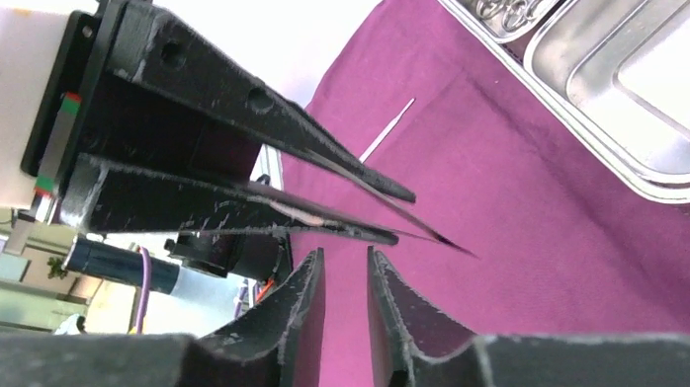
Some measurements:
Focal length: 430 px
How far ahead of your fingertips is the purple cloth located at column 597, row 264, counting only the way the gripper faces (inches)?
2.2 in
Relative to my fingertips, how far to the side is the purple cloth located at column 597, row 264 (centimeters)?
15.2 cm right
